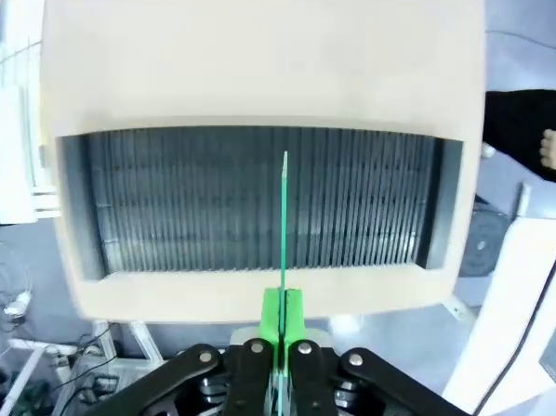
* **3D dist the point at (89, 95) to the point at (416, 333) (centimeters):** 187.6
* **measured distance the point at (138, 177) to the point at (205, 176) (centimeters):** 7.9
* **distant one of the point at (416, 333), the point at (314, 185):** point at (416, 333)
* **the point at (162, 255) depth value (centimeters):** 39.1
